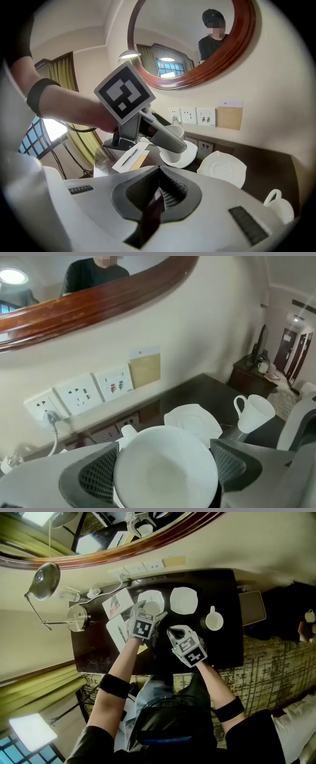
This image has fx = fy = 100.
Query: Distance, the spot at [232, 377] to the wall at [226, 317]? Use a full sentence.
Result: A straight line from the spot at [232, 377] to the wall at [226, 317] would be 78.2 centimetres long.
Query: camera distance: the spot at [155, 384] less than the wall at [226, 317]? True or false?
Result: True.
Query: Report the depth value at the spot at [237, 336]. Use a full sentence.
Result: The estimated depth of the spot at [237, 336] from the camera is 67.9 centimetres.
